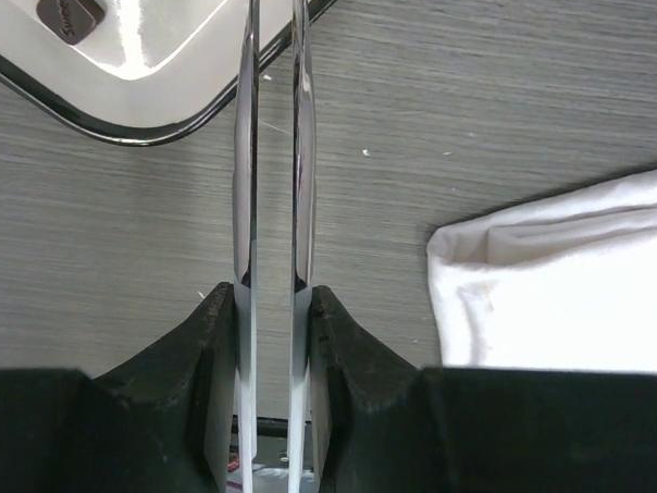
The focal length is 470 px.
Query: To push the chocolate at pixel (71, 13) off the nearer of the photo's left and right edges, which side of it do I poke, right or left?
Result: Right
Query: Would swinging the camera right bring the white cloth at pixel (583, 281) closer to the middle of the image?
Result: Yes
